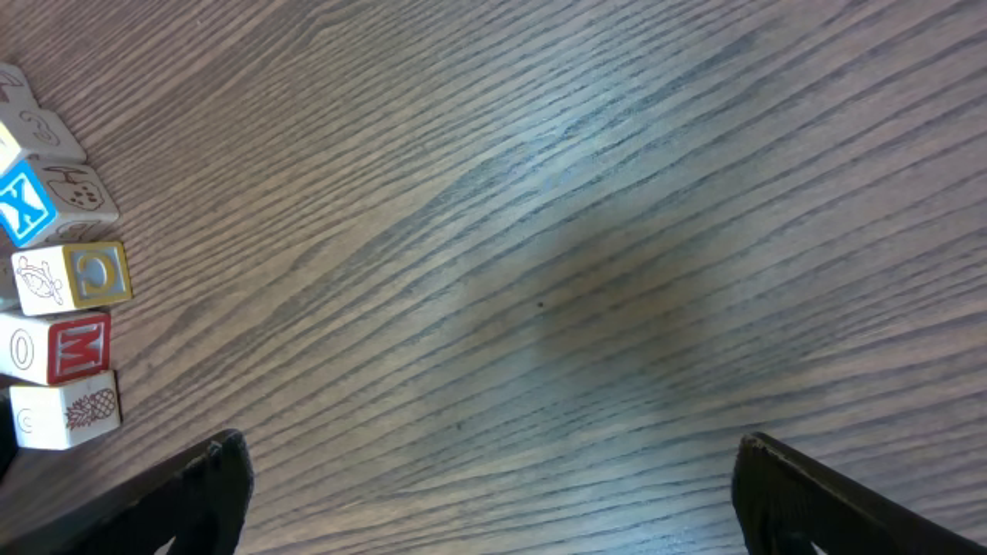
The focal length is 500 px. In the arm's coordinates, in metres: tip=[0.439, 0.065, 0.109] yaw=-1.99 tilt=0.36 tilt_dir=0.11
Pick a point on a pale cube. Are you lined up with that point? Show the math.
Pale cube: pixel (70, 409)
Where the gripper would land: (543, 327)
Gap right in the image ~ -0.222 m
Gap up in the image ~ -0.047 m
Image right, in the arm's axes = (cos(yaw), sin(yaw)) = (cos(-1.99), sin(-1.99)) = (-0.407, -0.913)
Image up, in the arm's axes = (-sin(yaw), cos(yaw)) = (0.913, -0.407)
Move = gap right * image right + gap up * image up = -0.222 * (-0.407, -0.913) + (-0.047) * (0.913, -0.407) = (0.047, 0.222) m
Target = tip + move = (0.439, 0.065) + (0.047, 0.222) = (0.486, 0.287) m
Length of the move = sqrt(0.047**2 + 0.222**2) = 0.227 m
Lined up (within 0.02 m)? 0.227 >= 0.02, so no
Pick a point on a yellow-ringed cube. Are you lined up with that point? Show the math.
Yellow-ringed cube: pixel (90, 276)
Where the gripper would land: (543, 327)
Gap right in the image ~ -0.210 m
Gap up in the image ~ 0.016 m
Image right, in the arm's axes = (cos(yaw), sin(yaw)) = (cos(-1.99), sin(-1.99)) = (-0.407, -0.913)
Image up, in the arm's axes = (-sin(yaw), cos(yaw)) = (0.913, -0.407)
Move = gap right * image right + gap up * image up = -0.210 * (-0.407, -0.913) + 0.016 * (0.913, -0.407) = (0.100, 0.185) m
Target = tip + move = (0.439, 0.065) + (0.100, 0.185) = (0.539, 0.250) m
Length of the move = sqrt(0.100**2 + 0.185**2) = 0.210 m
Lined up (within 0.02 m)? 0.210 >= 0.02, so no
